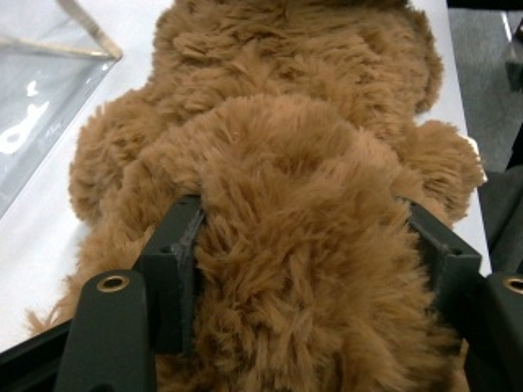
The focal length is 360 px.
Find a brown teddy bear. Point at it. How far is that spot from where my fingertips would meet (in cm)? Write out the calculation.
Where the fingertips would meet: at (291, 219), depth ≈ 11.4 cm
Brown teddy bear: at (299, 203), depth ≈ 8.6 cm
Ahead = object depth - fingertip depth = 8.6 - 11.4 = -2.8 cm
Right of the fingertips ≈ 0.0 cm
Down from the fingertips ≈ -0.6 cm
Total distance = sqrt(ahead^2 + right^2 + down^2) = sqrt((-2.8)^2 + 0.0^2 + (-0.6)^2) = 2.9 cm
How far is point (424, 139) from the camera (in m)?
0.163
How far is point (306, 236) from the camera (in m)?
0.082
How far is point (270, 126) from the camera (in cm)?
10.1
